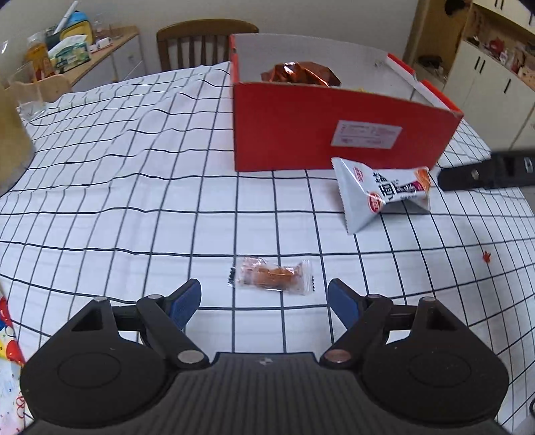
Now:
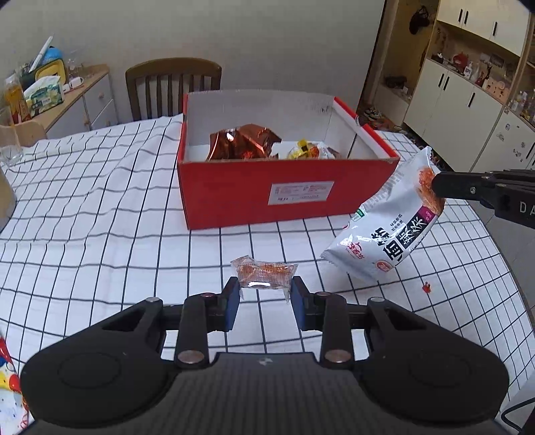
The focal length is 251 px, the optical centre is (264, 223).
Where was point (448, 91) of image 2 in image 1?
[484, 74]
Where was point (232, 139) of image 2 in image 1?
[291, 72]
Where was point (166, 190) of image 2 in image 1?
[208, 132]
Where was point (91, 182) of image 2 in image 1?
[121, 126]
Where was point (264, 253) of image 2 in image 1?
[325, 201]
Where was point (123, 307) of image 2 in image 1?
[151, 258]
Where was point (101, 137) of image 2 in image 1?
[133, 85]
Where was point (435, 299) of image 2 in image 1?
[494, 270]
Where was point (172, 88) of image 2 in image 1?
[205, 50]
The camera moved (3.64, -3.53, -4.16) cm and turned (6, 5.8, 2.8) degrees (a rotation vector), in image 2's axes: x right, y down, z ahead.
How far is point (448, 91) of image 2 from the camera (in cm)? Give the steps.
Match in image 1: (484, 74)
Lens distortion: too large to triangulate
Estimated depth ~ 154.5 cm
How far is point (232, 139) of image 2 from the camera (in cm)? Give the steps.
Match in image 1: (291, 72)
Lens distortion: too large to triangulate
Estimated depth ~ 29.6 cm
